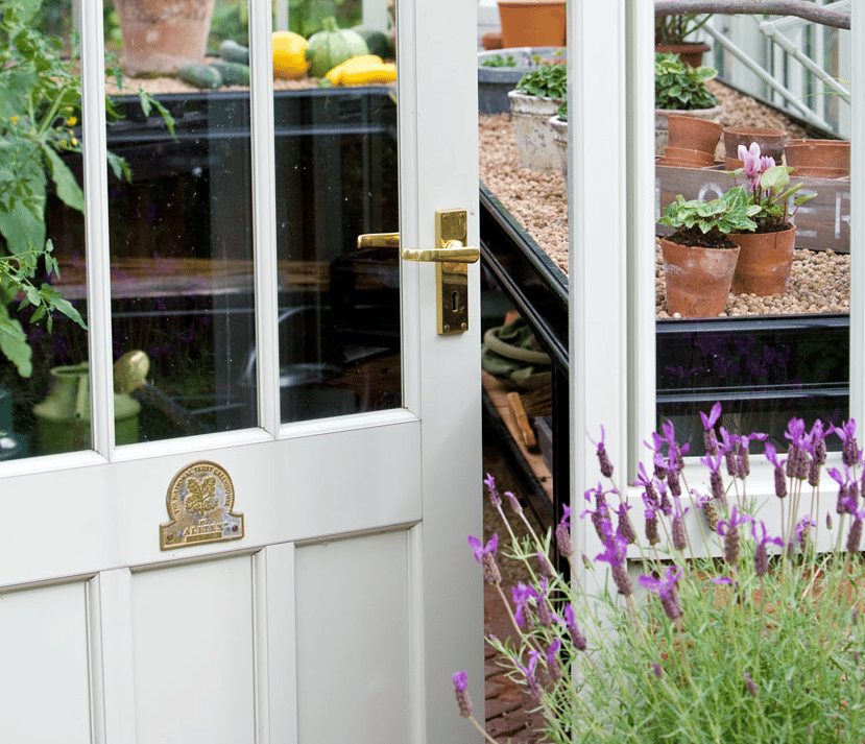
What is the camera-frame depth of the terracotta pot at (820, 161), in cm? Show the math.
Edges: (784, 157), (850, 159)
True size across the view: about 7.6 cm
Size in the image = sqrt((850 - 784)^2 + (159 - 157)^2) = 66 px
Focal length: about 2710 px
Depth = focal length * true size / size in the image = 2710 * 7.6 / 66 = 312.1 cm
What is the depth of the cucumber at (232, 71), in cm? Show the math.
Edges: (209, 65), (248, 65)
True size across the view: about 4.6 cm
Size in the image = 248 - 209 = 39 px
Depth = focal length * true size / size in the image = 2710 * 4.6 / 39 = 319.6 cm
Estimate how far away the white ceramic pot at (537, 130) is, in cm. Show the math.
Edges: (533, 95), (535, 171)
True size across the view: about 11.6 cm
Size in the image = sqrt((535 - 533)^2 + (171 - 95)^2) = 76 px
Depth = focal length * true size / size in the image = 2710 * 11.6 / 76 = 413.6 cm
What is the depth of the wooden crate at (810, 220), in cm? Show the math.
Edges: (656, 199), (851, 216)
True size across the view: about 22.5 cm
Size in the image = sqrt((851 - 656)^2 + (216 - 199)^2) = 196 px
Depth = focal length * true size / size in the image = 2710 * 22.5 / 196 = 311.1 cm
